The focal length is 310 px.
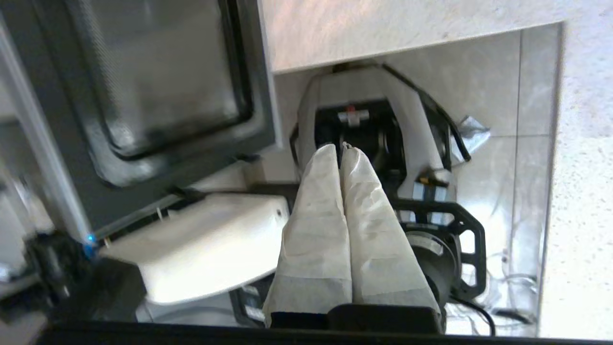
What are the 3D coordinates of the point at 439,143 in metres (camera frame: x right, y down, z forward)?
(0.410, -0.092, 0.956)

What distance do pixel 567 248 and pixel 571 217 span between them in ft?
0.13

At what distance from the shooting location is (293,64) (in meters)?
0.40

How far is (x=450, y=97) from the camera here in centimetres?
103.2

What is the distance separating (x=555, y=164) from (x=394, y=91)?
26.56 inches

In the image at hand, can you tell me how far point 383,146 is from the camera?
1.01 metres

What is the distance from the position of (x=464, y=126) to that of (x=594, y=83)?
32.59 inches

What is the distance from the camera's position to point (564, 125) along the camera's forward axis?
0.970 ft

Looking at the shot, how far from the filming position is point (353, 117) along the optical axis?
1018mm

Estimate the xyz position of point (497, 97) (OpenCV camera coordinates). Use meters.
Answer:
(0.606, -0.240, 0.971)

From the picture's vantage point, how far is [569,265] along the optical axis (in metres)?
0.34

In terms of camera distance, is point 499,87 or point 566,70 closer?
point 566,70

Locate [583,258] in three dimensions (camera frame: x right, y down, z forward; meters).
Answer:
(0.298, 0.092, 0.328)

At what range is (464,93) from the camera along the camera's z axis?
3.309ft

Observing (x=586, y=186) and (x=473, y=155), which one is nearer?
(x=586, y=186)

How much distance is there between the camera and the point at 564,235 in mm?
330

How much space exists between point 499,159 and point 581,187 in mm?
825

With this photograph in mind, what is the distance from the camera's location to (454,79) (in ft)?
3.30

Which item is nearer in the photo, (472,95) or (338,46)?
(338,46)

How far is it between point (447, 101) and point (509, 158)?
0.28m

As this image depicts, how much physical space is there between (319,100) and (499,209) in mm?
755
